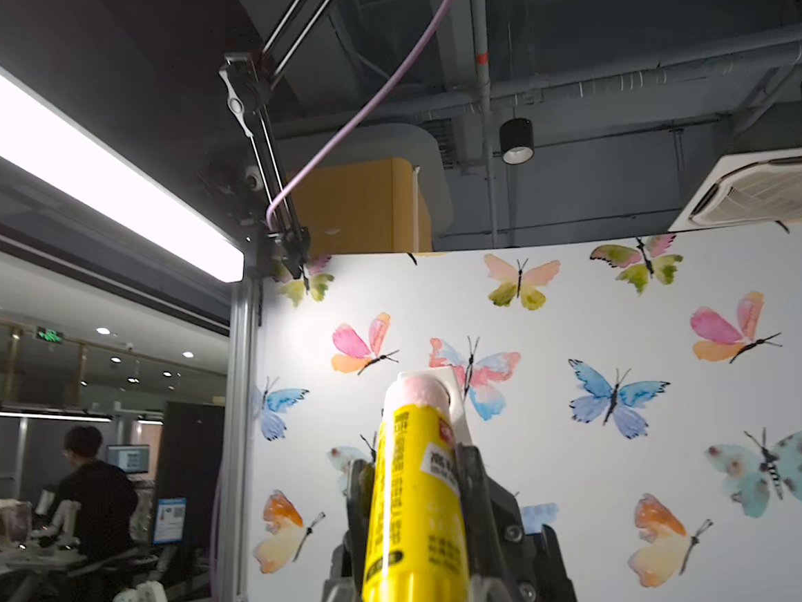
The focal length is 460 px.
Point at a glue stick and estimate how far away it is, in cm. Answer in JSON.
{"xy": [413, 590], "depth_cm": 9.4}
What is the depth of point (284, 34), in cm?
56.1
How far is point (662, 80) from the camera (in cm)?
220.9
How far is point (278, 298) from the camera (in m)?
0.78
